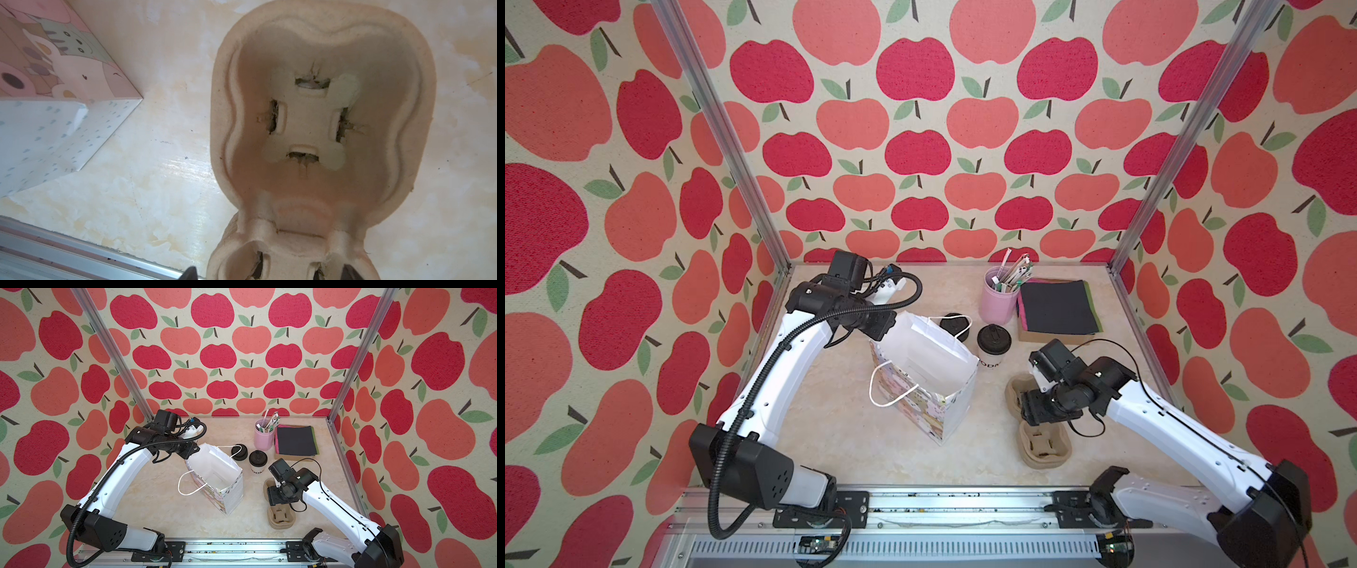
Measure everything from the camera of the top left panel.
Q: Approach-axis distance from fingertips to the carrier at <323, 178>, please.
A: Around 53 millimeters forward.
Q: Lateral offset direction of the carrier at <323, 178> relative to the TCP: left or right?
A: That's right.
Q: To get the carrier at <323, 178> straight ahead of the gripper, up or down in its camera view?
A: That's a move up.
